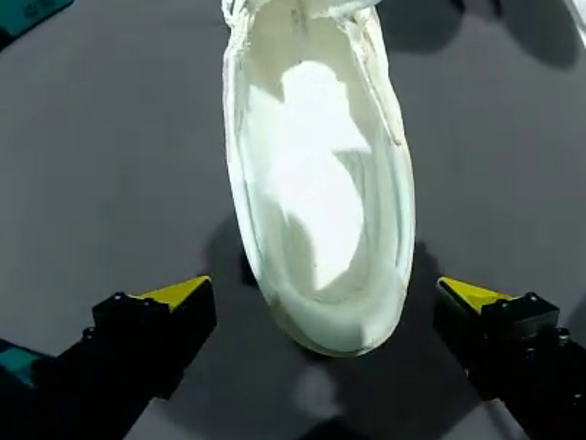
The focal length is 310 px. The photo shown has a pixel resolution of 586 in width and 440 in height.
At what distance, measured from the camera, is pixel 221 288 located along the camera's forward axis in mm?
222

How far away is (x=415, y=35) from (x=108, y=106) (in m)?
0.276

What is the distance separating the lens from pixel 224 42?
218mm

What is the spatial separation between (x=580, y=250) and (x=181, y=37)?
0.427 m

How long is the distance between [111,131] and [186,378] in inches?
8.50

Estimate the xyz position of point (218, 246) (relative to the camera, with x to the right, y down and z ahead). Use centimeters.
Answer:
(-5.4, 2.0, 22.1)

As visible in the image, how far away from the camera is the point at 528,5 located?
197 mm

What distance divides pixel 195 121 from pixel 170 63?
0.202 feet

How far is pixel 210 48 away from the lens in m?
0.218

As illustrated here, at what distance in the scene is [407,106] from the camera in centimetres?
21.0

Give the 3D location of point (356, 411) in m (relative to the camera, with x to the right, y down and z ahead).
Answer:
(0.046, 0.164, 0.218)

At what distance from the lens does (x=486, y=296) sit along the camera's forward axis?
0.082m

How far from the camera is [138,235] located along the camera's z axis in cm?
22.5

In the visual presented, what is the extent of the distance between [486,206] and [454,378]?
15.0 centimetres

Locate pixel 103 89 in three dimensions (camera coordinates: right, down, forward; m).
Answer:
(-0.179, -0.109, 0.226)

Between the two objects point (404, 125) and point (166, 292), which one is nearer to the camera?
point (166, 292)

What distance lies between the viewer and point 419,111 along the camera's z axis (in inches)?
8.24

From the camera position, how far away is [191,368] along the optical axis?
226 millimetres

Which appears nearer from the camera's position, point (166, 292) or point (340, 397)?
point (166, 292)

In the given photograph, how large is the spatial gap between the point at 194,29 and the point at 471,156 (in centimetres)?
25.7
